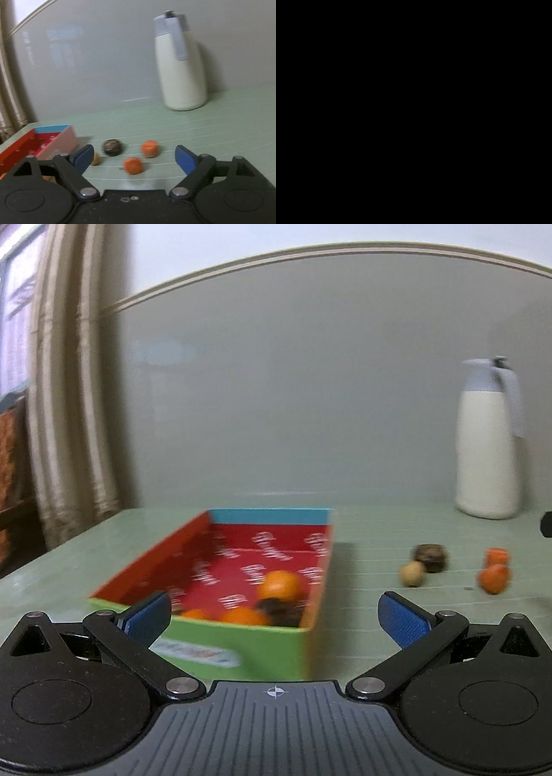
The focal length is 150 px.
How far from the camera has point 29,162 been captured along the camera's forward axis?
76 millimetres

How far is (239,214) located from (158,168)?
21.3 cm

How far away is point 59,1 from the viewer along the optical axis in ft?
1.580

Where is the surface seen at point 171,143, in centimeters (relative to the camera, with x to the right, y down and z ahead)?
(6.6, 6.2, 29.8)

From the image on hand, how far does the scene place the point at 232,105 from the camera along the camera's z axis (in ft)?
1.217

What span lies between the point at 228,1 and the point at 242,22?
9.0 cm

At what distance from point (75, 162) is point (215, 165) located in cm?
9.3

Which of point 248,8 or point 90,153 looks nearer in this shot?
point 90,153

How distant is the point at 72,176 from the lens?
6.8 centimetres

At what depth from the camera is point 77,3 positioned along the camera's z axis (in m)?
0.476

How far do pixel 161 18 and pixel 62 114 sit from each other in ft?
1.987

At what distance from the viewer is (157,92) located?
1.796 feet

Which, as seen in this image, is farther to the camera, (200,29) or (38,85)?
(38,85)

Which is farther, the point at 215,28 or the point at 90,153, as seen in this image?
the point at 215,28

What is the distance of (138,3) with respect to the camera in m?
0.441

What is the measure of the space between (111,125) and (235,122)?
0.333 metres

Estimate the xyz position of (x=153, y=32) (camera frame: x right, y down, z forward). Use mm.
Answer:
(52, -267, 473)

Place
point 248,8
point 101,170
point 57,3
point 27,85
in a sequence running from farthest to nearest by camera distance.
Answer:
1. point 27,85
2. point 57,3
3. point 248,8
4. point 101,170

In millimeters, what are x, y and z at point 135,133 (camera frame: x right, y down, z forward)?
(-7, 52, 377)

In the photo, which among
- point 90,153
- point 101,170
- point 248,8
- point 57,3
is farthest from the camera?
point 57,3

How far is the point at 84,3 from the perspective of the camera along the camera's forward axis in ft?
1.548

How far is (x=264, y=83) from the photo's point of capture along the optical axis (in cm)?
43.4

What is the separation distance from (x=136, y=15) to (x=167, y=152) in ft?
1.471
